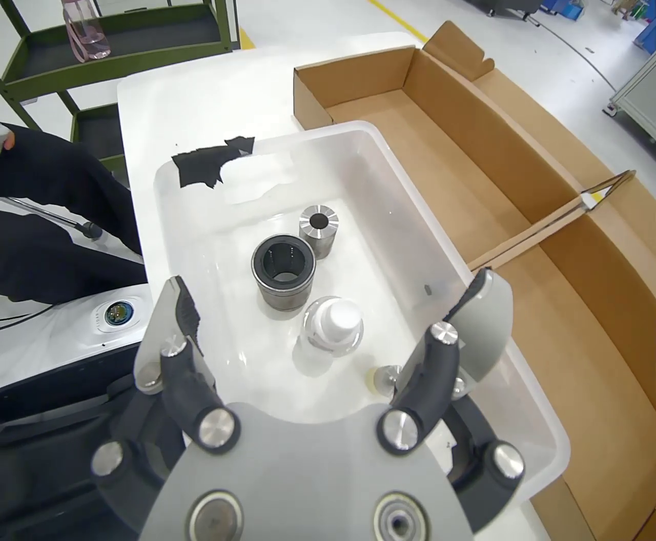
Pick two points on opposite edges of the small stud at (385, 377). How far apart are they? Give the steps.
True size ≈ 2.5 cm
Edges: (381, 394), (389, 365)
Size in pixels = sqrt((389 - 381)^2 + (394 - 365)^2) = 30 px
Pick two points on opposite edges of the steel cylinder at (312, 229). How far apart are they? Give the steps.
True size ≈ 3.5 cm
Edges: (299, 225), (334, 236)
Size in pixels = sqrt((334 - 299)^2 + (236 - 225)^2) = 37 px
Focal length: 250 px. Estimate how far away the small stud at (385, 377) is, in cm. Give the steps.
Distance = focal length * true size / size in pixels = 250 * 2.5 / 30 = 20.8 cm
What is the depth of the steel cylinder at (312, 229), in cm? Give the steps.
Distance = focal length * true size / size in pixels = 250 * 3.5 / 37 = 23.6 cm
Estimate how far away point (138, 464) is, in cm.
6.3
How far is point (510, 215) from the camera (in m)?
0.31
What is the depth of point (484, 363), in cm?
8.3
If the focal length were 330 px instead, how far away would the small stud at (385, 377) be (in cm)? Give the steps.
Distance = focal length * true size / size in pixels = 330 * 2.5 / 30 = 27.5 cm
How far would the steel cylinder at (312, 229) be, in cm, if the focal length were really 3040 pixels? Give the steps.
Distance = focal length * true size / size in pixels = 3040 * 3.5 / 37 = 287.6 cm
